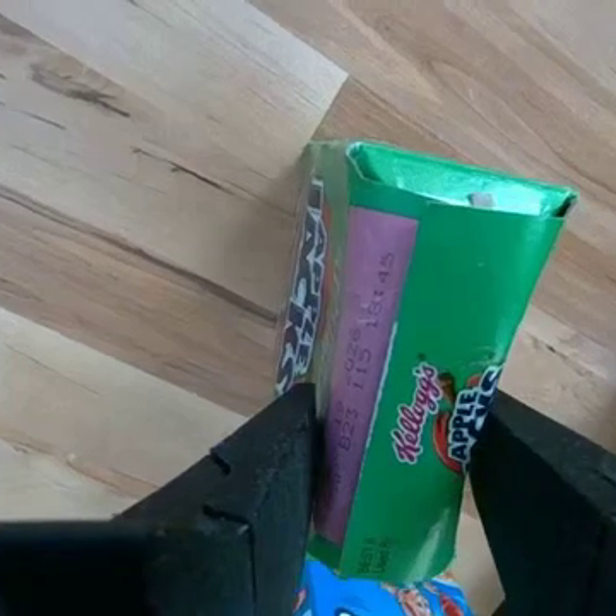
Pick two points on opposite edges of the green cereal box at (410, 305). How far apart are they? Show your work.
Actual span: about 7.3 cm
Endpoints: (347, 576), (445, 159)
Span in the image = sqrt((445 - 347)^2 + (576 - 159)^2) = 428 px
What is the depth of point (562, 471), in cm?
6.8
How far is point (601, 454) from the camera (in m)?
0.073
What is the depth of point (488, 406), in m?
0.089
